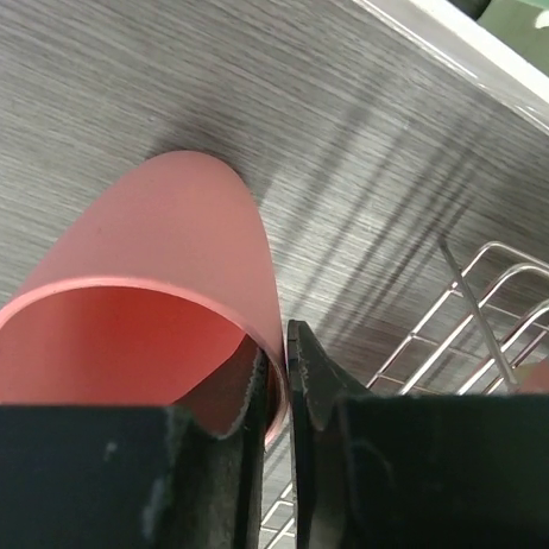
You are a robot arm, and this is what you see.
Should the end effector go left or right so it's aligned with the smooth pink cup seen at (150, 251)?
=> left
